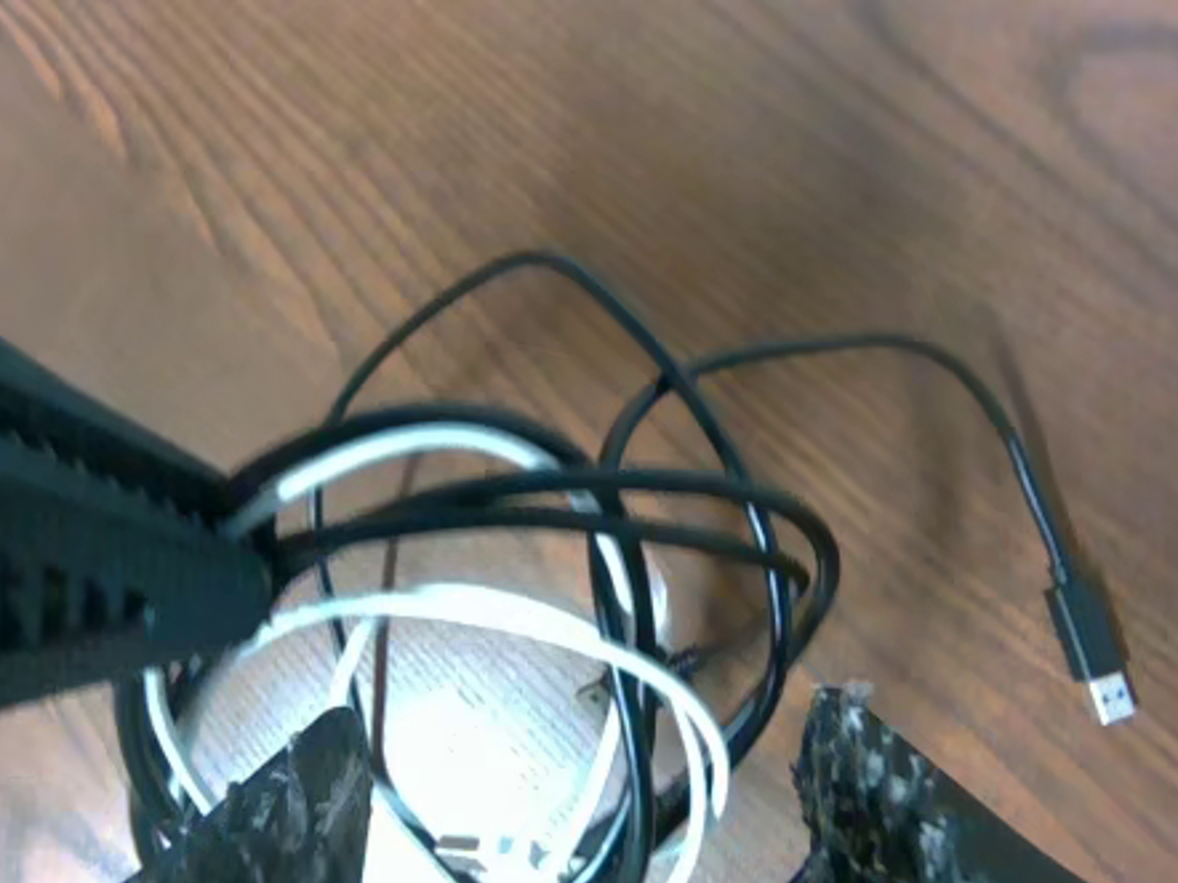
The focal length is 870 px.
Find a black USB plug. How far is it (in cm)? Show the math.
Pixel: (1083, 614)
Edge pixels: (1069, 569), (1112, 720)
Size in the image = √((1112 − 1069)² + (720 − 569)²) = 157 px
True size ≈ 4.4 cm
Distance from the camera = focal length × true size ÷ size in the image = 870 × 4.4 ÷ 157 = 24.4 cm
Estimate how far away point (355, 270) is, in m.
0.349
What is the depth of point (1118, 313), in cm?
26.9
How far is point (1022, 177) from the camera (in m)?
0.286
